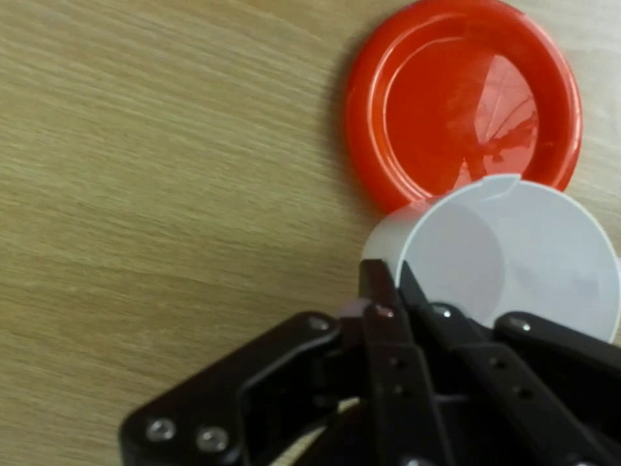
Operator: Guess how far point (506, 164) is from the lens. Reply in plain English.
Robot: It's about 0.263 meters away.
Operator: Compare the depth of point (196, 166) and the mug at (561, 252); which is closer to the camera? Reply in plain English.
Robot: the mug at (561, 252)
Operator: Taking depth into account, what's the distance between point (263, 345) and the plate at (431, 123)? Reply in plain English.
Robot: It's about 0.184 meters.
Operator: How far is point (549, 69) from where the picture was taken? Reply in plain English.
Robot: Around 0.263 meters.
